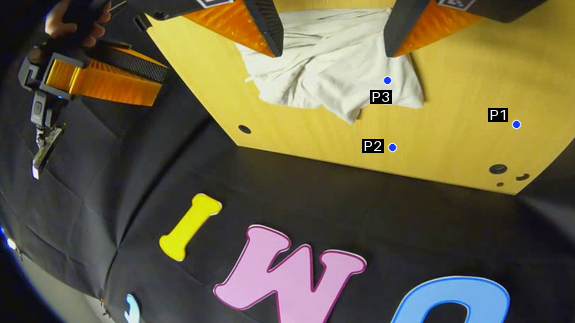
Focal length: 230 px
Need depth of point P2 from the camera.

That's 553 millimeters.

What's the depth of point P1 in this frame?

274 millimeters.

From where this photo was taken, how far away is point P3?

Close to 351 millimeters.

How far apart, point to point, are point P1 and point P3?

The distance is about 308 millimeters.

